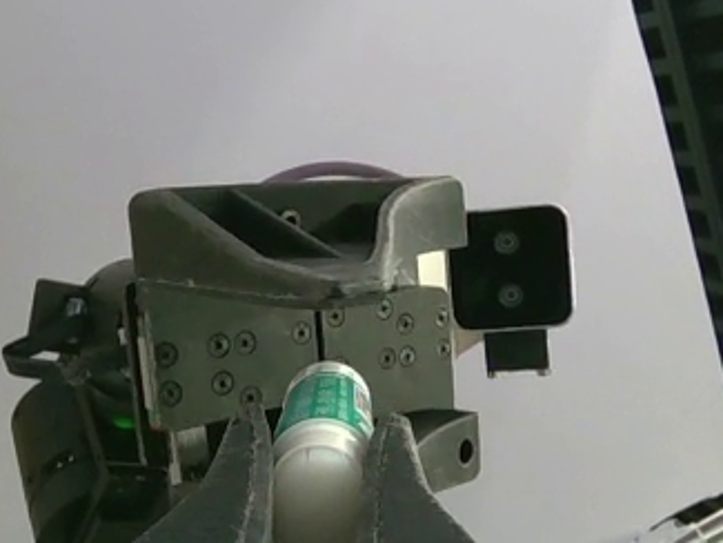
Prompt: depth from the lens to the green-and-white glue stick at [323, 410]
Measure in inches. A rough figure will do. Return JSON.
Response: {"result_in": 6}

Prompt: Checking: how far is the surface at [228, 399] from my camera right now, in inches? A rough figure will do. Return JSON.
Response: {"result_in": 9}

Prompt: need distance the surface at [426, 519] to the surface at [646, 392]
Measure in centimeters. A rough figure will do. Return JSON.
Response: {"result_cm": 88}

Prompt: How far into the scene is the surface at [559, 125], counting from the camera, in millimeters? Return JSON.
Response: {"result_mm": 850}

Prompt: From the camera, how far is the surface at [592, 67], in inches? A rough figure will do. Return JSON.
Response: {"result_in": 33}

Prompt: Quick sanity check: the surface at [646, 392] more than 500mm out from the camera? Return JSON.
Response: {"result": true}

